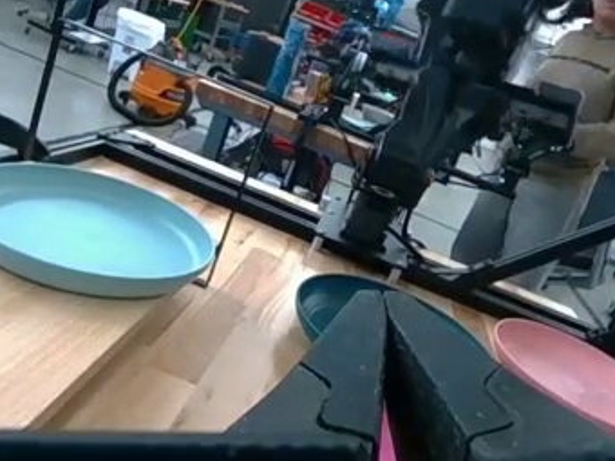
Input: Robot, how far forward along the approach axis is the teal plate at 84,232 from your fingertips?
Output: 32.8 centimetres
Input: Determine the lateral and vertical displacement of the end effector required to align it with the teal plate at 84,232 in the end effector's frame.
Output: Left by 20.8 centimetres, down by 11.2 centimetres
